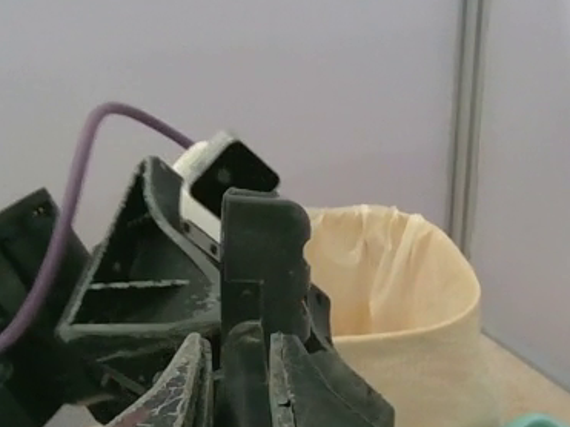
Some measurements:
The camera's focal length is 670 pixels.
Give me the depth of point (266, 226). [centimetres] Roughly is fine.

20 cm

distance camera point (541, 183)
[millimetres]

905 mm

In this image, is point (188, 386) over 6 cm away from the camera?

yes

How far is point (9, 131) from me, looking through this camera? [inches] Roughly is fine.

29 in

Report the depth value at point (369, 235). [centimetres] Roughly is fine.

69 cm

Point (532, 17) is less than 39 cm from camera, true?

no

